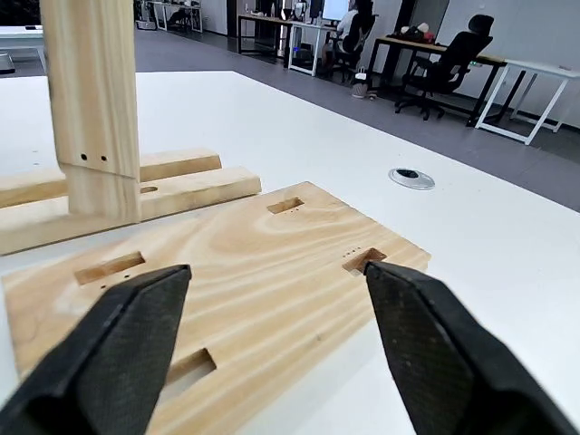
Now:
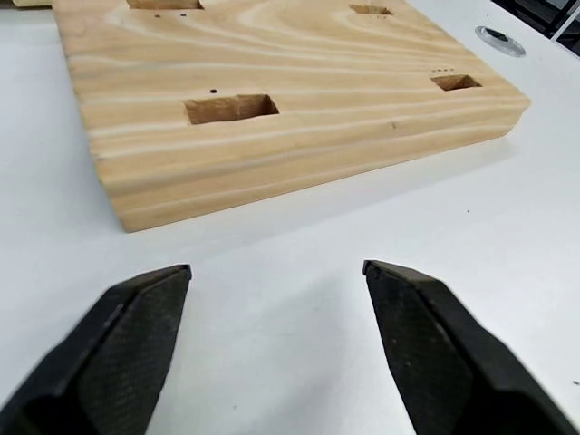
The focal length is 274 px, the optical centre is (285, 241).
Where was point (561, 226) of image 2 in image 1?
hidden
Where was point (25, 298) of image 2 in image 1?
out of view
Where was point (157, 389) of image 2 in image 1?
on the gripper
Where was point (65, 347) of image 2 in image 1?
on the gripper
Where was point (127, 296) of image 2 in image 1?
on the gripper
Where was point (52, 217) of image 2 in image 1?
out of view
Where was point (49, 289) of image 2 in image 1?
out of view
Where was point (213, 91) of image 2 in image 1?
hidden
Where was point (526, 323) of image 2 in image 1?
out of view
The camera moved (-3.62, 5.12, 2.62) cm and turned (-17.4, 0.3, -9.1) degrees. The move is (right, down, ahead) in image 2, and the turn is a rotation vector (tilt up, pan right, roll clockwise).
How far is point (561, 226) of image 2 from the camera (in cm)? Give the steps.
Match in image 1: hidden, so can't triangulate
Estimated depth ≈ 16.3 cm
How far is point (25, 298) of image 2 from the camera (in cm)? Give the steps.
Match in image 1: out of view, so can't triangulate
Estimated depth ≈ 9.6 cm
